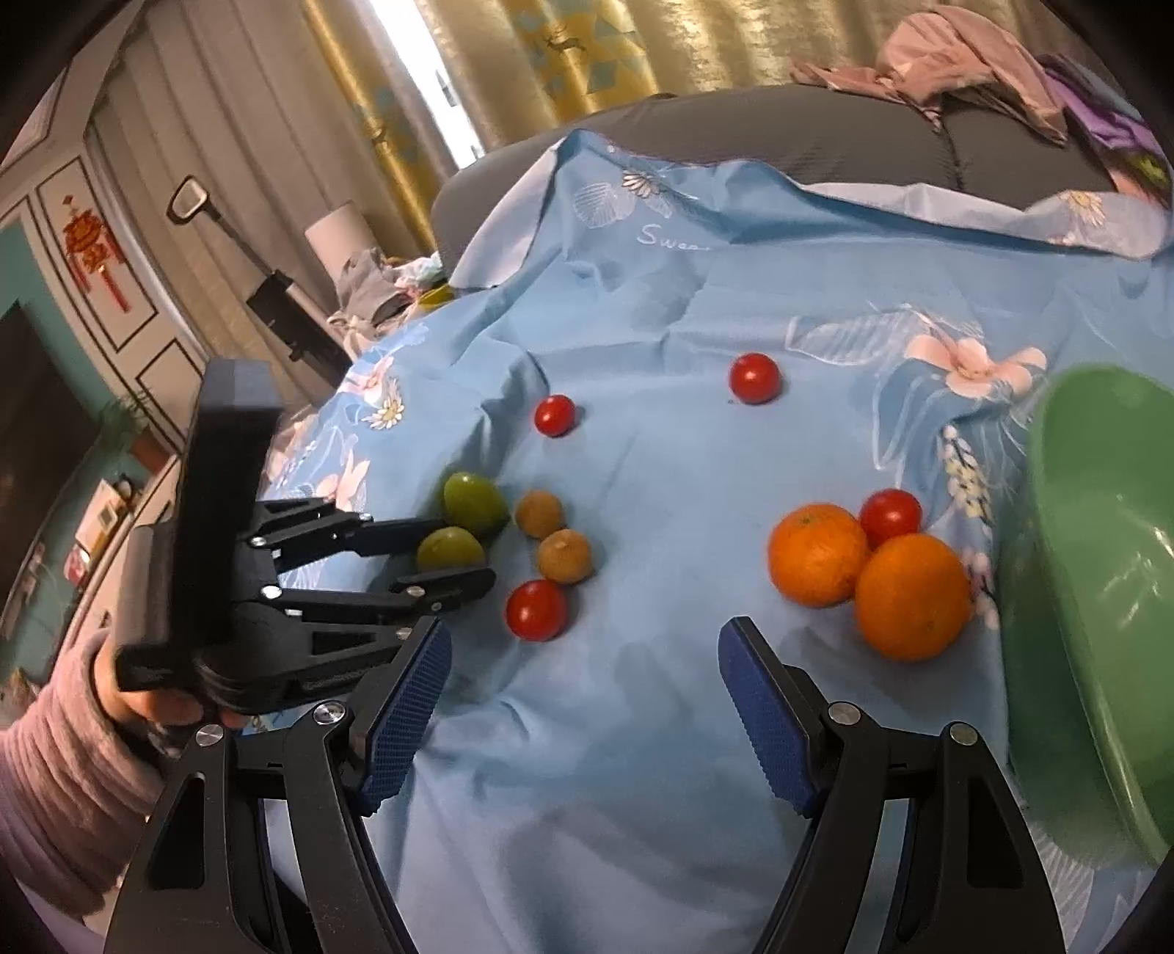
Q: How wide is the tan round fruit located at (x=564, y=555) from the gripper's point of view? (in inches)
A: Looks like 1.0 inches.
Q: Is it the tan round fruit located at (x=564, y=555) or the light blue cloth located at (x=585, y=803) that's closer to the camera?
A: The closer one is the light blue cloth.
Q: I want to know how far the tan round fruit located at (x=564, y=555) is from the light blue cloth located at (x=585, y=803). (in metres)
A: My estimate is 0.113 metres.
